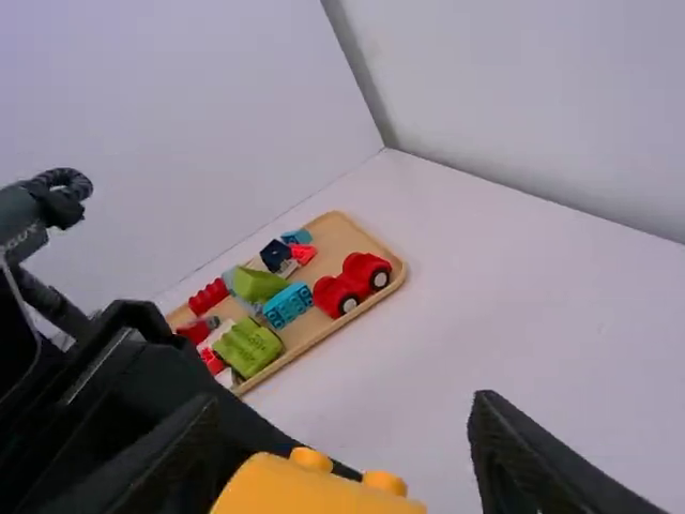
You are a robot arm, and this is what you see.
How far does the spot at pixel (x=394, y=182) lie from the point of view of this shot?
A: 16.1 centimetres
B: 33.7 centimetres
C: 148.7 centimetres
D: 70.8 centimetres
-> D
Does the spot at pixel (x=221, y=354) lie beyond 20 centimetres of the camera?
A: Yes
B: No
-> A
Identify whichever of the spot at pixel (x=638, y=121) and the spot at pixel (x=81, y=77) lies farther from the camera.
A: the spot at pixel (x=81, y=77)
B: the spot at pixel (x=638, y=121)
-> A
